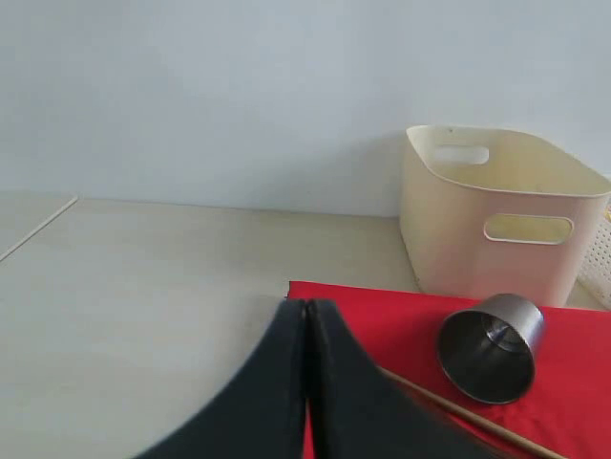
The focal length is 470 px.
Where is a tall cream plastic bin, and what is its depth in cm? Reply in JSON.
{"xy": [501, 209], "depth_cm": 42.8}
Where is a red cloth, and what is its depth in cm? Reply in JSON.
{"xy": [563, 413], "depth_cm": 35.8}
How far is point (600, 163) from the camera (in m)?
0.65
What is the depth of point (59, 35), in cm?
60.0
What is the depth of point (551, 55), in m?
0.59
